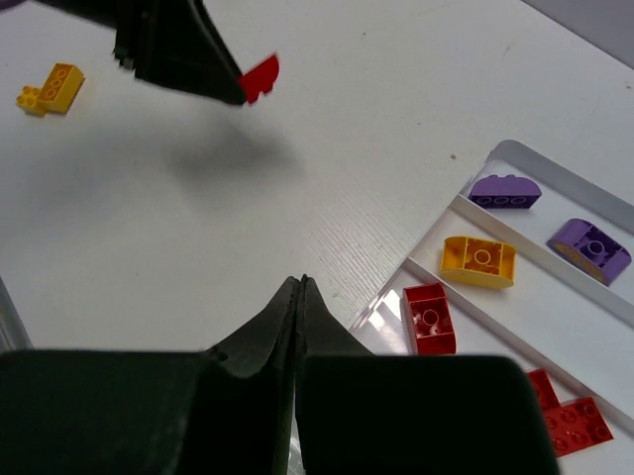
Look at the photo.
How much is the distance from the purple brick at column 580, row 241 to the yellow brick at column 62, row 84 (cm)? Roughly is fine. About 64 centimeters
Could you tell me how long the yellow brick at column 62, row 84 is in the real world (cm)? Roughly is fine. About 7 centimeters
